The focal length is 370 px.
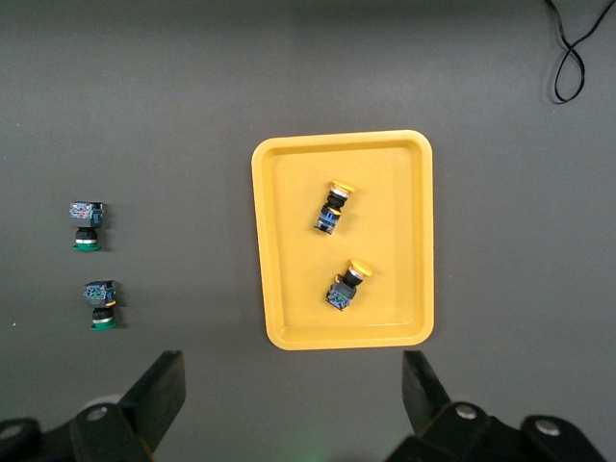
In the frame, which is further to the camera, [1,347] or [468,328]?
[1,347]

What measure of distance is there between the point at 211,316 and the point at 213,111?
0.334 meters

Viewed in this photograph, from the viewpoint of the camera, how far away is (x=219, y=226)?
603mm

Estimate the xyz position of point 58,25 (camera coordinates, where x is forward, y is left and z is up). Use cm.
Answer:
(55.9, 38.2, 31.3)

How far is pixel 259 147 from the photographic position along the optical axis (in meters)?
0.546

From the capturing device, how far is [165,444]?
678mm

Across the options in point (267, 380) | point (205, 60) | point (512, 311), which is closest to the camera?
point (205, 60)

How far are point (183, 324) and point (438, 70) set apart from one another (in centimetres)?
57.4

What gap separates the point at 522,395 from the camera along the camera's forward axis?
62.8 centimetres

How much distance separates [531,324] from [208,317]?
537mm

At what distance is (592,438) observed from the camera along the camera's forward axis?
2.086 feet

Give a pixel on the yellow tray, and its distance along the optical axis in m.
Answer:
(265,241), 0.572 m

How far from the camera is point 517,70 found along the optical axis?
21.22 inches

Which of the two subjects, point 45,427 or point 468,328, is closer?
point 468,328

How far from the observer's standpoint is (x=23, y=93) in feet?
1.898

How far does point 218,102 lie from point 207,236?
0.210 metres

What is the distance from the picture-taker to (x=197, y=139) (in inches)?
22.82

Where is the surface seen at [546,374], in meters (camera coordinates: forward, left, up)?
(0.619, -0.396, -0.239)
